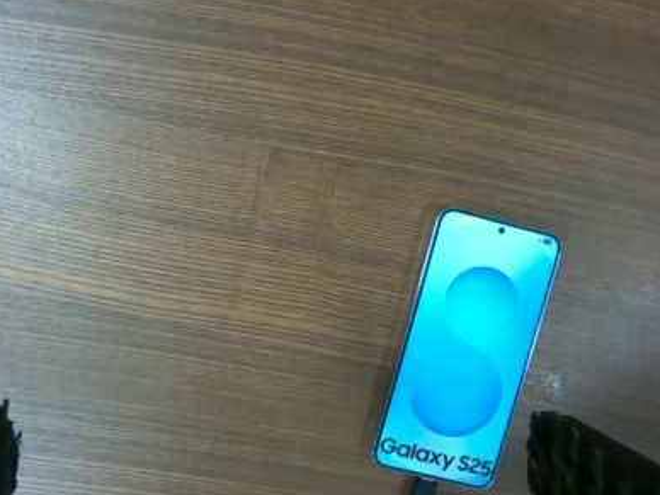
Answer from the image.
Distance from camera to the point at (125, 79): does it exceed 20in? No.
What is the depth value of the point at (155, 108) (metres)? 0.283m.
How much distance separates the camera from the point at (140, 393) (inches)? 11.5in.
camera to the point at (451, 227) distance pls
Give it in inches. 11.9in.
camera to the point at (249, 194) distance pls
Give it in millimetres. 293mm.
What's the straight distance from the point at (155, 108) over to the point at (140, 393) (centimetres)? 15.4cm.
